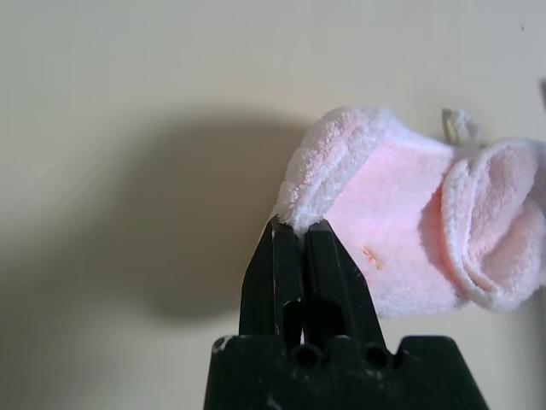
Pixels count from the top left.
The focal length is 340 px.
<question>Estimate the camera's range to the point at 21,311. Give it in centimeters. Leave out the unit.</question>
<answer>12.4</answer>
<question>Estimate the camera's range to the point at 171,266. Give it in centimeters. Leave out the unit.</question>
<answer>15.0</answer>
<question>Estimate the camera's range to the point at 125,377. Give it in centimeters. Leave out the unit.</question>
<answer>13.5</answer>
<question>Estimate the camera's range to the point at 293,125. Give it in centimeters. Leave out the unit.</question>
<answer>19.9</answer>
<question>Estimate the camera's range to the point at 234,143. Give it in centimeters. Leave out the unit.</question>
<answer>17.8</answer>
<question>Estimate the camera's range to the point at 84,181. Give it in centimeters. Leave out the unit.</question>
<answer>14.2</answer>
